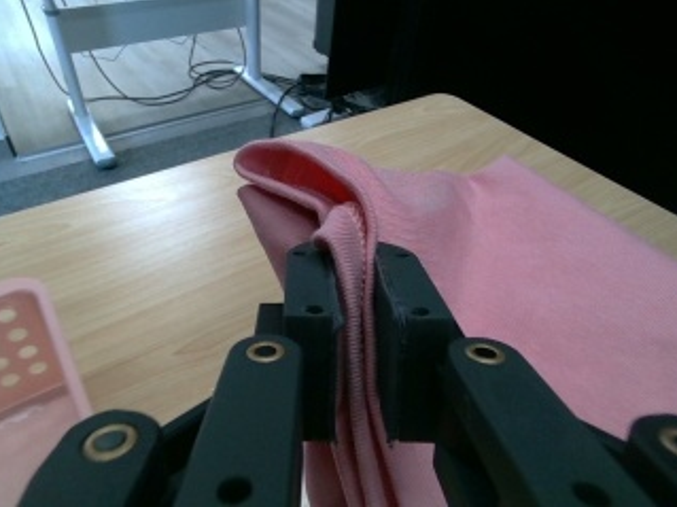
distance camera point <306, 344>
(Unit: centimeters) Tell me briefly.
Depth: 7.8 centimetres.
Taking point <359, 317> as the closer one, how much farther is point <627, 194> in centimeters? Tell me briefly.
Point <627, 194> sits 40.2 centimetres further back.
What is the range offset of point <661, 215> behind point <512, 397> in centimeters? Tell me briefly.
Just about 41.2 centimetres.
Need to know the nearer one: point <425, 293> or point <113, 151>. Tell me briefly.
Point <425, 293>, by the look of it.
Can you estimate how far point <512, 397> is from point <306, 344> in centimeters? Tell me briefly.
About 3.2 centimetres apart.
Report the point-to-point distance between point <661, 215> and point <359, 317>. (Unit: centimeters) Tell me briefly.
It's about 49.5 centimetres.
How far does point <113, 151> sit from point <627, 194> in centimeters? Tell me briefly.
I get 157.4 centimetres.
